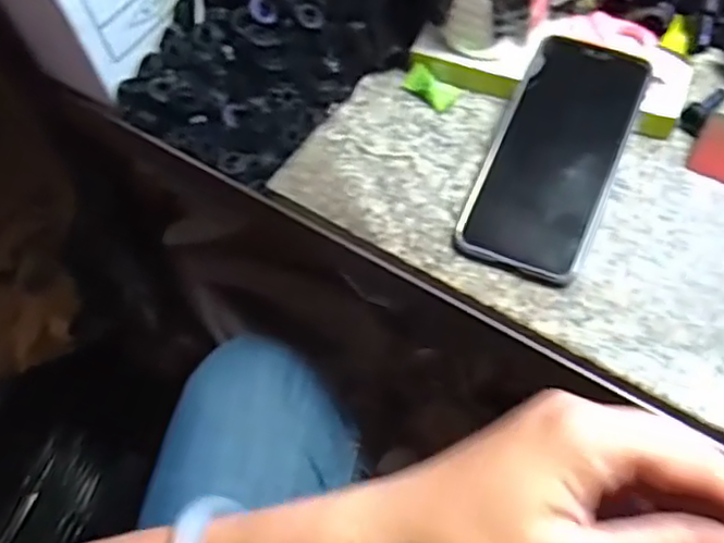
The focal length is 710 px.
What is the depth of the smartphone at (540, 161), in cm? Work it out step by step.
Opposite edges: (599, 45), (509, 269)
Physical span across the view ≈ 14.5 cm
Apparent span = √((599 - 509)² + (269 - 45)²) = 241 px
Distance from the camera = focal length · physical span / apparent span = 710 · 14.5 / 241 = 42.7 cm
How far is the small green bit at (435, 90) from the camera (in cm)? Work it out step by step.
Opposite edges: (407, 72), (454, 104)
Physical span across the view ≈ 3.7 cm
Apparent span = √((454 - 407)² + (104 - 72)²) = 57 px
Distance from the camera = focal length · physical span / apparent span = 710 · 3.7 / 57 = 46.1 cm
